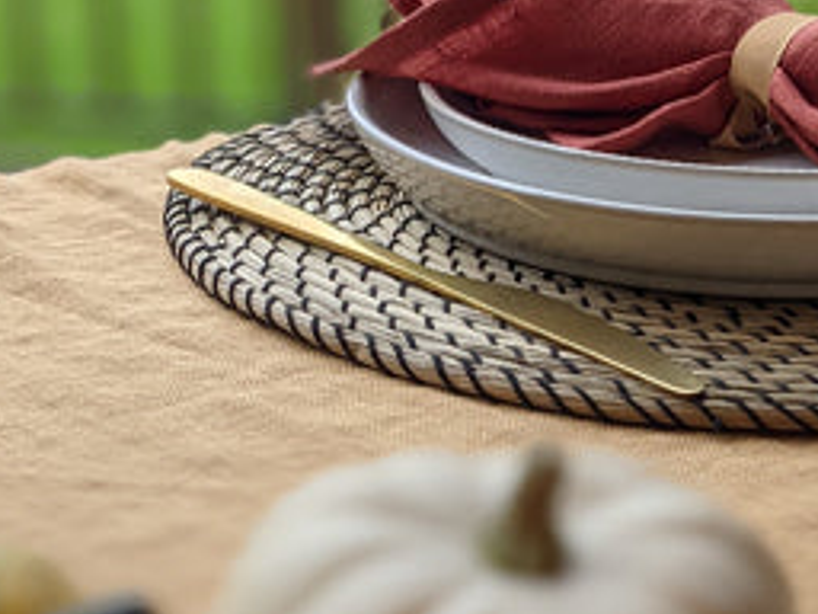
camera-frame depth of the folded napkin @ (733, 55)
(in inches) 40.3
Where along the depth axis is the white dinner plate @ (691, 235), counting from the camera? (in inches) 37.4
